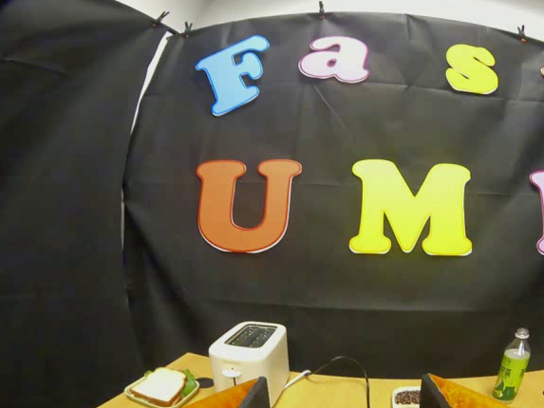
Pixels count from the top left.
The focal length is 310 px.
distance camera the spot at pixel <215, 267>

The depth is 81.4 cm.

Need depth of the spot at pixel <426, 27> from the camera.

Somewhere near 85.7 cm.

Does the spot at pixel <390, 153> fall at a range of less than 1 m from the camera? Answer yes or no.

Yes.

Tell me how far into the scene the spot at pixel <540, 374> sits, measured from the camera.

Looks like 38.6 cm.

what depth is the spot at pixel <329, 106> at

Estimated at 86.2 cm.

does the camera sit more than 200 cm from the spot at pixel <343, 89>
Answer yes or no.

No.

